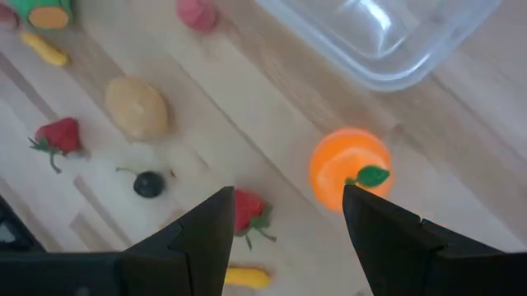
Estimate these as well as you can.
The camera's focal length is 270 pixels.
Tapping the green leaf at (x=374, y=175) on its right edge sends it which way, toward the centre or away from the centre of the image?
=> toward the centre
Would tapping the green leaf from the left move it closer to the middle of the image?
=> no
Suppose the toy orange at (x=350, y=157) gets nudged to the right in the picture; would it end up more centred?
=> no
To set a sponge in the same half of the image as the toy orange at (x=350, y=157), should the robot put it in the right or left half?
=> right
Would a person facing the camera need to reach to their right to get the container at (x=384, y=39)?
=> no
